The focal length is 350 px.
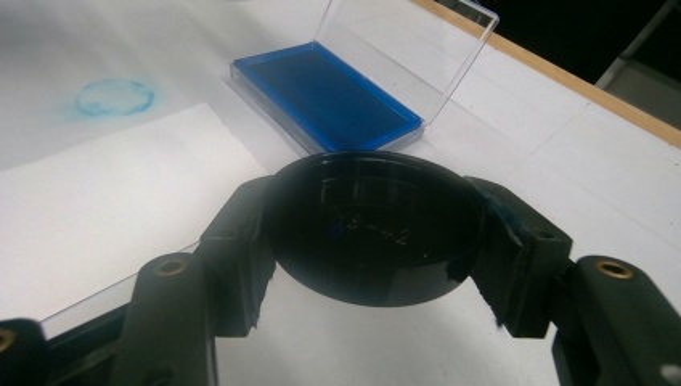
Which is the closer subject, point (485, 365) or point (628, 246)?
point (485, 365)

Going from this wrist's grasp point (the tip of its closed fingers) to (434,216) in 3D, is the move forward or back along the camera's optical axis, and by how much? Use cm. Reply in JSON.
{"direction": "back", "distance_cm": 2.3}

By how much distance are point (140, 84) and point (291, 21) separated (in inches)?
7.06

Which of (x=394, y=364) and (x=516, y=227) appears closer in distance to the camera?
(x=516, y=227)

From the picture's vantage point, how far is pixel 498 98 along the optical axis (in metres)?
0.34

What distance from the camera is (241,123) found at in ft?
0.82

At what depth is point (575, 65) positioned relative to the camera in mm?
1445

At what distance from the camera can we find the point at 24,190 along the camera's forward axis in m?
0.18

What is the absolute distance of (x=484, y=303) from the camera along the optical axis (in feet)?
0.61

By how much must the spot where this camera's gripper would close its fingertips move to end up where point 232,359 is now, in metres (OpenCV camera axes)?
(-0.055, 0.065, 0.037)

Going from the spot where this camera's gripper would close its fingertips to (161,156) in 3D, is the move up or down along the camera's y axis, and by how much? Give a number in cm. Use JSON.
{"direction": "up", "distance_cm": 2.9}

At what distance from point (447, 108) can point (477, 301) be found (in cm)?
18.3

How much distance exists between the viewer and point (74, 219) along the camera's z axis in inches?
7.05

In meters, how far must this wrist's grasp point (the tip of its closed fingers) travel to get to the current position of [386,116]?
0.16

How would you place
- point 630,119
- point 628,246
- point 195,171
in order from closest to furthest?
point 195,171 → point 628,246 → point 630,119

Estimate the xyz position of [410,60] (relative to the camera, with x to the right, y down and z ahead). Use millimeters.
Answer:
(58, -109, 288)

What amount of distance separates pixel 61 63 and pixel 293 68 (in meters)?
0.17

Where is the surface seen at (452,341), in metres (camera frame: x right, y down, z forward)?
(0.055, 0.073, 0.171)

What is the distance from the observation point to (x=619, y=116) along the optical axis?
0.36 m

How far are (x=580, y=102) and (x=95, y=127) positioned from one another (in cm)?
43.6

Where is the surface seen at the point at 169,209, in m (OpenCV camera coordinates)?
(-0.094, 0.009, 0.192)

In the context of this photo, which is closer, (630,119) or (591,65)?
(630,119)

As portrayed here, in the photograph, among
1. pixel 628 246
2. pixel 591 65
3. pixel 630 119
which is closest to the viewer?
pixel 628 246

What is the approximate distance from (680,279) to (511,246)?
0.792ft

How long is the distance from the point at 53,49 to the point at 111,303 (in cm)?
23.3

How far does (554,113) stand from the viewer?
0.34 m

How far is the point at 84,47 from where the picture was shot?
0.913 feet
